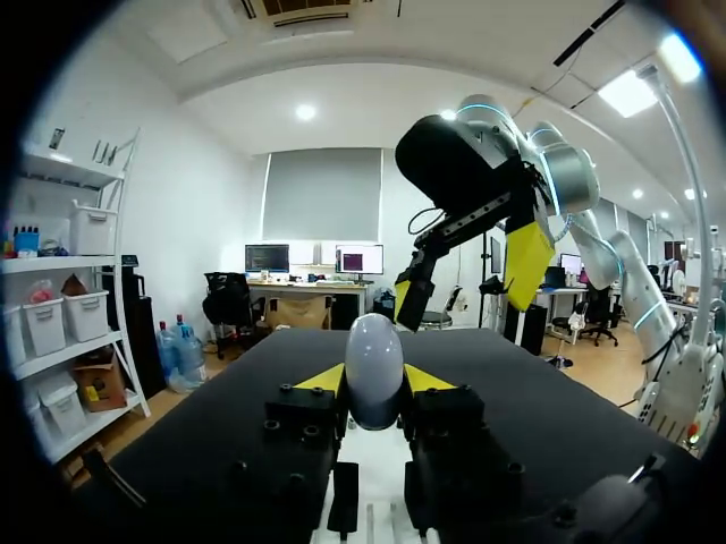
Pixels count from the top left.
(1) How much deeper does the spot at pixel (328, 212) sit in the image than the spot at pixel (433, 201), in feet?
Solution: It's 8.8 ft farther away.
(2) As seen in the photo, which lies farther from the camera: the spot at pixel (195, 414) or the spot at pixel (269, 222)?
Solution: The more distant is the spot at pixel (269, 222).
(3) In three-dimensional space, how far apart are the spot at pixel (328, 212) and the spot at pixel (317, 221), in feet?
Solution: Just about 0.6 ft.
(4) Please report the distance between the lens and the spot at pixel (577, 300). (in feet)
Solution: About 7.8 ft from the camera.
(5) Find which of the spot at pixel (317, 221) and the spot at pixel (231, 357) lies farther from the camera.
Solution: The spot at pixel (317, 221), it's more distant.
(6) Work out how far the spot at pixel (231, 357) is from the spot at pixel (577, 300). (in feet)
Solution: Approximately 13.9 ft.
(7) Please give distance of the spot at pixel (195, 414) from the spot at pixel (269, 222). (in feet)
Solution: 9.9 ft or so.
